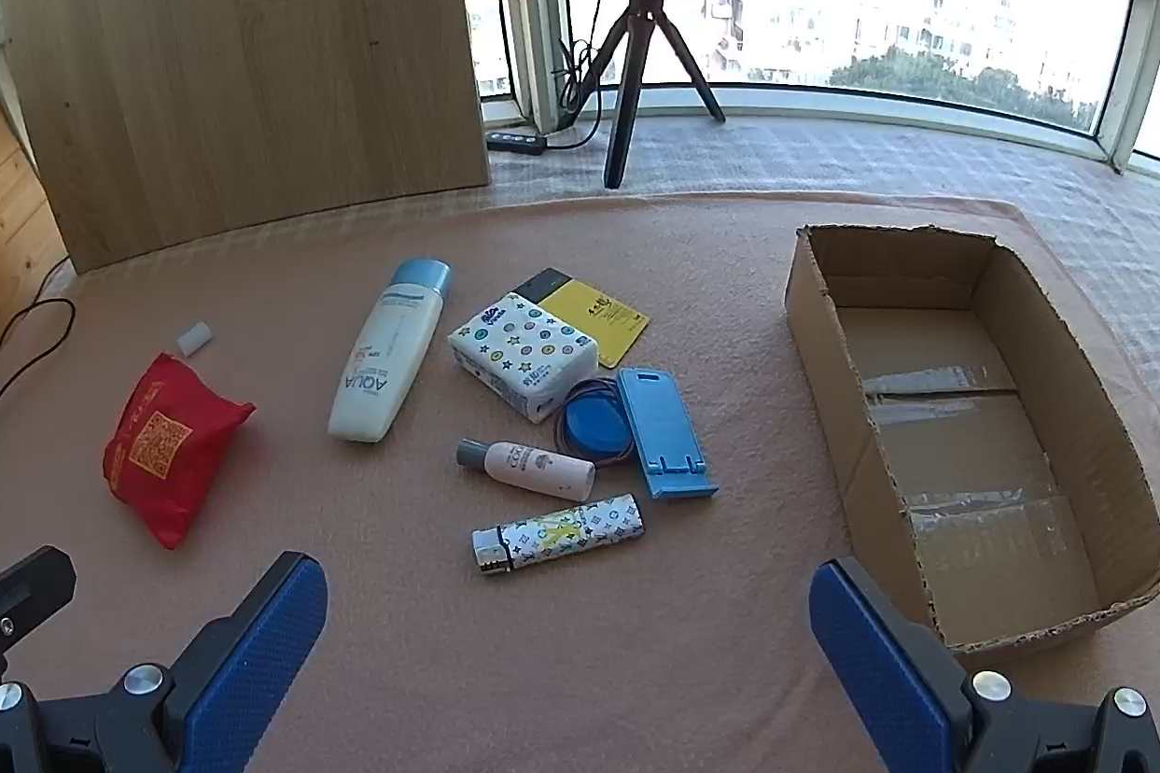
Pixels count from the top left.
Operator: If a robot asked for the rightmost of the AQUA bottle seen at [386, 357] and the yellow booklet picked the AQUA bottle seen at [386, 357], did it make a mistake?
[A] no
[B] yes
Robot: B
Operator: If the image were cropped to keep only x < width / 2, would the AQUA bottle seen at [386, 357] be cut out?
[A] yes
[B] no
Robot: B
